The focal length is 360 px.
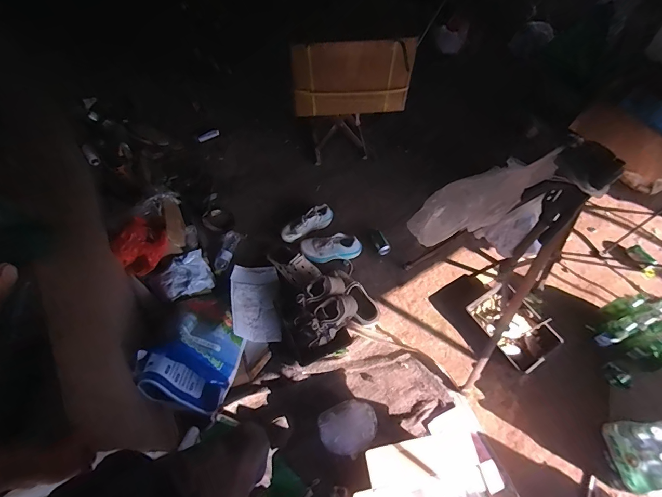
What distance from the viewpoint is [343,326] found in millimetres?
1402

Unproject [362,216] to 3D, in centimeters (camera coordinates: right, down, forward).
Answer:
(15.6, -15.6, 176.5)

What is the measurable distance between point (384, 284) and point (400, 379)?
405 millimetres

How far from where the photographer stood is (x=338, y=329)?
1393 millimetres

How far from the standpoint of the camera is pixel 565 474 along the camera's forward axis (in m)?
1.23

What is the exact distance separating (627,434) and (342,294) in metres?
1.02

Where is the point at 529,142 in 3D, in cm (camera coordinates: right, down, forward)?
(105.0, -55.9, 191.5)

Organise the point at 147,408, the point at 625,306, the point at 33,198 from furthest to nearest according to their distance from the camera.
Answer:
1. the point at 625,306
2. the point at 33,198
3. the point at 147,408

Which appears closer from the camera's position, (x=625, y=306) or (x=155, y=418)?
(x=155, y=418)

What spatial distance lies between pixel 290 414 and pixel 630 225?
5.605ft

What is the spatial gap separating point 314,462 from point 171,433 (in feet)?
1.58

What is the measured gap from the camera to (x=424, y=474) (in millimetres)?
1049

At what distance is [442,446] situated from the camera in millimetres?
1073

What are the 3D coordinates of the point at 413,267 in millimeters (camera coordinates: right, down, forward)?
(371, 87, 1622)

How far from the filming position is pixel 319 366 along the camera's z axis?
1394mm

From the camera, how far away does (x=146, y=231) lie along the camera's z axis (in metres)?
1.51

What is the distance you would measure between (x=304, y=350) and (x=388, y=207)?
2.585 ft

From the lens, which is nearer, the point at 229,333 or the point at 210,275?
the point at 229,333

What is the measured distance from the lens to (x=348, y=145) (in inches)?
72.37

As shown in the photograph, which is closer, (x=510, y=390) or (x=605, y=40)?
(x=510, y=390)

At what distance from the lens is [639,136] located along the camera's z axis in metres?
1.64

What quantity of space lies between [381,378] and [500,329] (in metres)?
0.50

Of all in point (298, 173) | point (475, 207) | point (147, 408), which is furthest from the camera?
point (298, 173)
